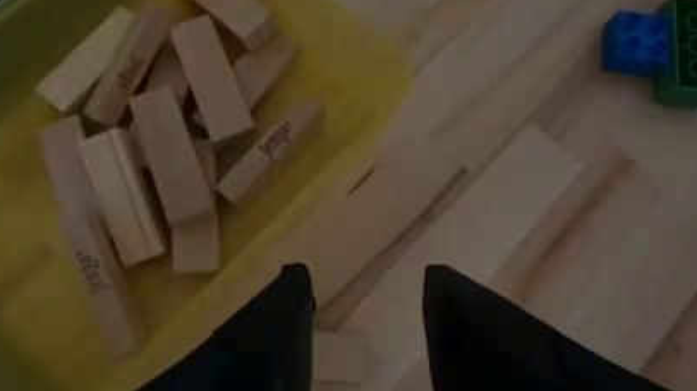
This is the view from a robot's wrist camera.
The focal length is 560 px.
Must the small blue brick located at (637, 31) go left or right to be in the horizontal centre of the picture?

left

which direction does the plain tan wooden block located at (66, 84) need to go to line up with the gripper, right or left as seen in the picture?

right

